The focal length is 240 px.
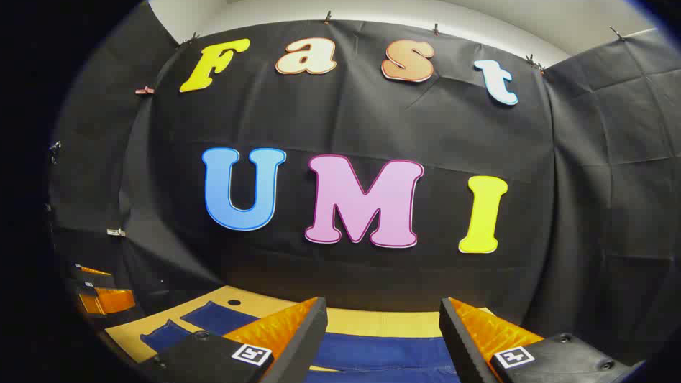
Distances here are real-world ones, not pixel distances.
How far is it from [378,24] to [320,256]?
1.117 m

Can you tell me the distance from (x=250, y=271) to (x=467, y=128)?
3.150ft

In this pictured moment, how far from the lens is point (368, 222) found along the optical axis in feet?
2.214

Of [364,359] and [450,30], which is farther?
[450,30]

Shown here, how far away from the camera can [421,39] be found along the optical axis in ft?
2.513

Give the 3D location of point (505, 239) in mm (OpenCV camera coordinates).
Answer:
(591, 200, 660)

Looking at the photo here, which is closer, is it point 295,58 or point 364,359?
point 364,359

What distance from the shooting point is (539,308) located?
23.45 inches

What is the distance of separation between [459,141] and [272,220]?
68.3 cm

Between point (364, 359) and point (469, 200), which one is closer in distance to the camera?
point (364, 359)

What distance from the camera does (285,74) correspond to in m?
0.742

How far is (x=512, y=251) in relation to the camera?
658 millimetres

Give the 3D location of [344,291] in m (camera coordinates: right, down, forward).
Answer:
(0.000, 0.382, 0.714)

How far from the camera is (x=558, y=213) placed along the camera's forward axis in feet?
2.051

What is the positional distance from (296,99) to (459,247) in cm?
79.2

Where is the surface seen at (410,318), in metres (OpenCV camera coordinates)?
(0.227, 0.510, 0.667)

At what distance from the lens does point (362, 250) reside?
0.690 meters

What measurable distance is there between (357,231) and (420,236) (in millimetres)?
197

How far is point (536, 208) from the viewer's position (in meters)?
0.655

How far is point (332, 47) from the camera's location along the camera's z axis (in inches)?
29.40

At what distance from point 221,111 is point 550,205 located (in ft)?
4.519
